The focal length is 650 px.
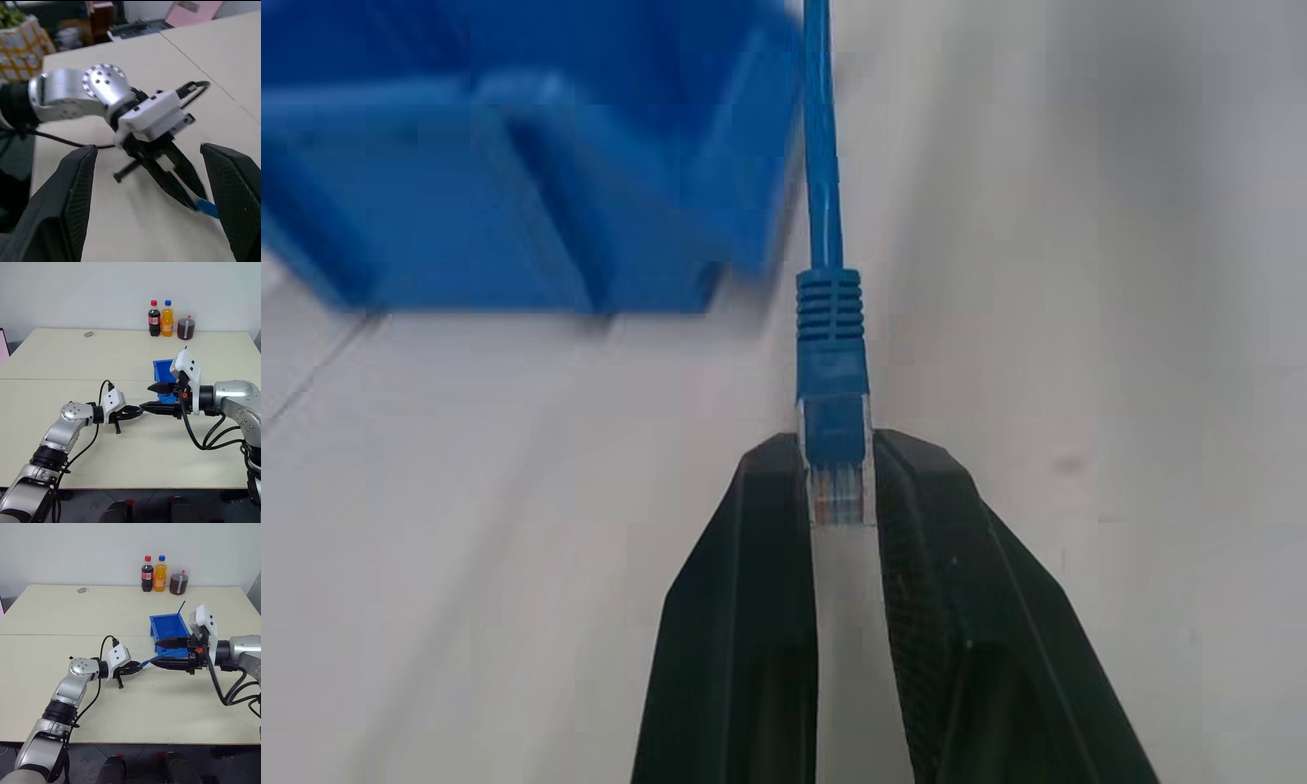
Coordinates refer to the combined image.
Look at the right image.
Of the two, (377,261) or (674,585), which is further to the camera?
(377,261)

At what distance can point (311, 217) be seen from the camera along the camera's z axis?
174 millimetres

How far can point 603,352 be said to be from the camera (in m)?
0.18

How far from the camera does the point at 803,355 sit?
0.10 metres

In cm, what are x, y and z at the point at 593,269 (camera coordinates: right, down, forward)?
(-5.1, -3.4, 17.5)

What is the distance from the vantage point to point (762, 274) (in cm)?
17.5

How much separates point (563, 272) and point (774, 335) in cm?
5.9

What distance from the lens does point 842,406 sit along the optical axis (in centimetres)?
9.6

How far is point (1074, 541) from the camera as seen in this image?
0.423ft

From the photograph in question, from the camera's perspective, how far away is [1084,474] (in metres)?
0.14

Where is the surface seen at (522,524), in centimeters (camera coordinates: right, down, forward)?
(-6.2, 3.1, 15.3)

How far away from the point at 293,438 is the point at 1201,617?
0.754 feet

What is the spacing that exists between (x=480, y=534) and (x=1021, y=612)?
13.2 cm

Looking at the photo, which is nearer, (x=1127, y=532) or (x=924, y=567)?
(x=924, y=567)

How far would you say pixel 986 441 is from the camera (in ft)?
0.47

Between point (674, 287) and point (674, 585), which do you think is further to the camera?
point (674, 287)
